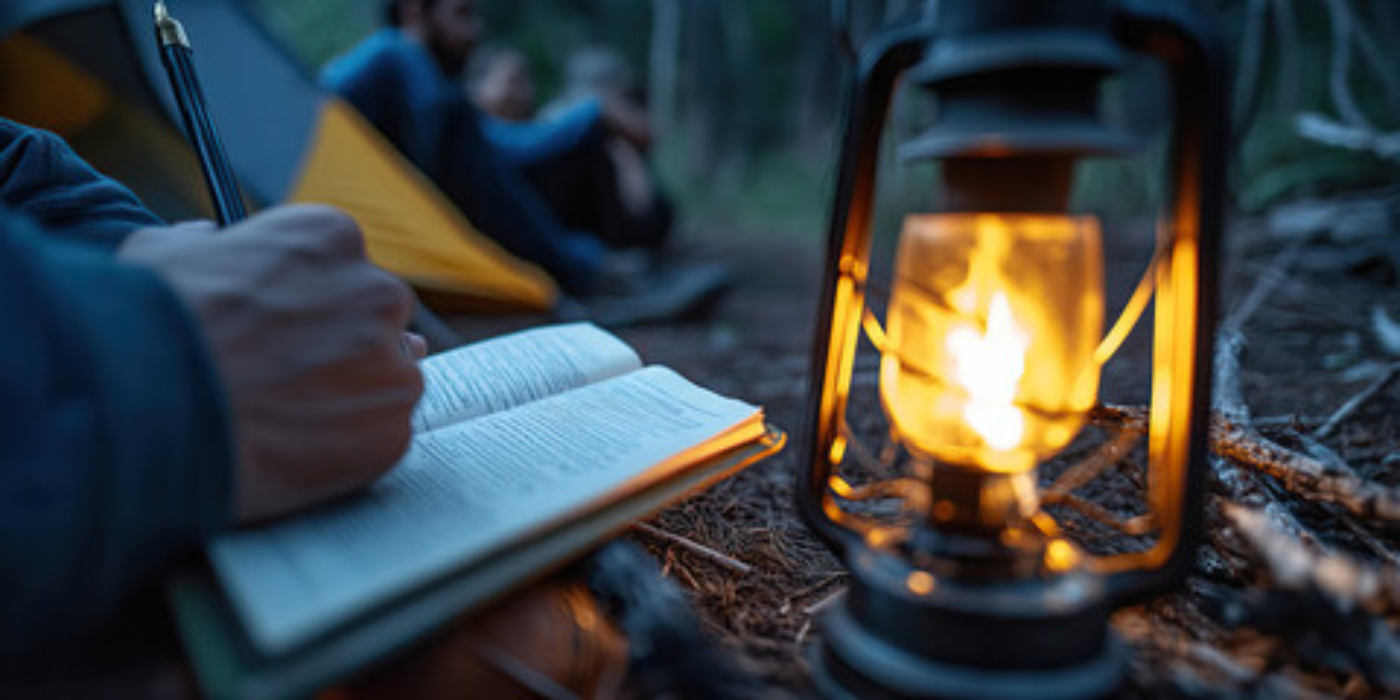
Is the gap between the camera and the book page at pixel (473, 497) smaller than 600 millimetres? yes
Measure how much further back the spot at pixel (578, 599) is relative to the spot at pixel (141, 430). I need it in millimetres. 68 millimetres
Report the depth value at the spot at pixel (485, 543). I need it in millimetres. 262 millimetres
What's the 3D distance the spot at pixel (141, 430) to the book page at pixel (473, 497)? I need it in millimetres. 92 millimetres
